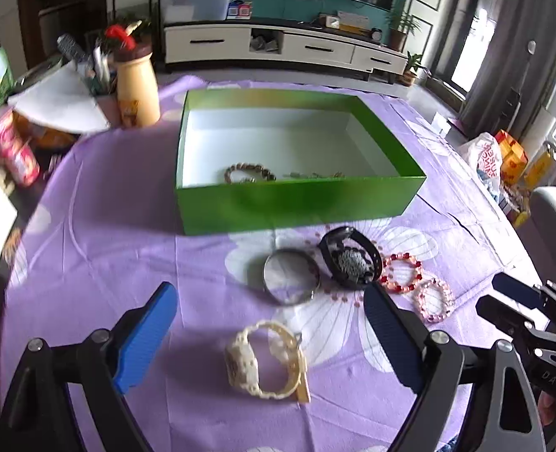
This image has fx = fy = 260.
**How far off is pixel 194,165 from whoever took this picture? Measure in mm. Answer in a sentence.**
The depth of pixel 194,165 is 322 mm.

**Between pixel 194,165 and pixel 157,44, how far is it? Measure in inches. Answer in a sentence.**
The vector from pixel 157,44 to pixel 194,165 has a length of 69.5 in.

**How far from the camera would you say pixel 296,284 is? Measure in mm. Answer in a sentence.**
Pixel 296,284 appears at a camera distance of 246 mm.

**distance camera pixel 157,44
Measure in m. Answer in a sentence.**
In this image, the depth of pixel 157,44 is roughly 1.352 m.

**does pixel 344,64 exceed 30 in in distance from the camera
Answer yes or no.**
Yes

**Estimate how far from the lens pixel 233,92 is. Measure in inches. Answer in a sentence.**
The depth of pixel 233,92 is 13.2 in.

